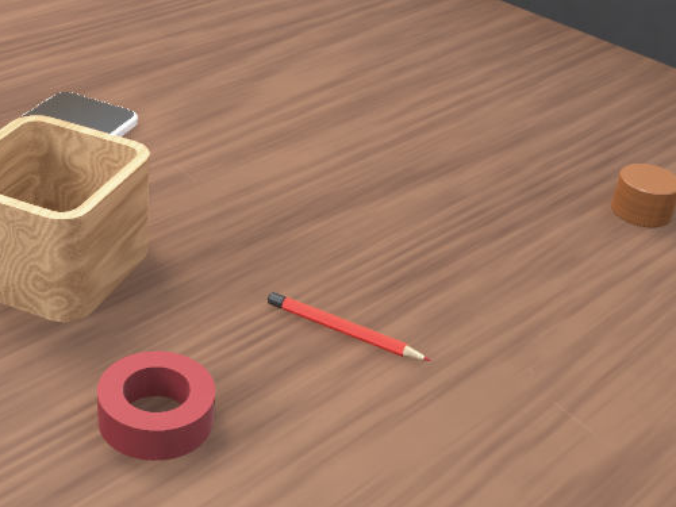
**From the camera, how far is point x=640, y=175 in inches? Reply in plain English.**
Depth: 28.6 inches.

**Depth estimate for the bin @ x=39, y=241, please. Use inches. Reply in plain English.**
The bin @ x=39, y=241 sits about 21.7 inches away.

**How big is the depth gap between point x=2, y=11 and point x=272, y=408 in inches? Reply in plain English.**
I'd say 14.4 inches.

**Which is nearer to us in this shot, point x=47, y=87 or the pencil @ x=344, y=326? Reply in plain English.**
The pencil @ x=344, y=326 is closer.

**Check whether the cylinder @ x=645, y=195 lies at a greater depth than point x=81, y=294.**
Yes.

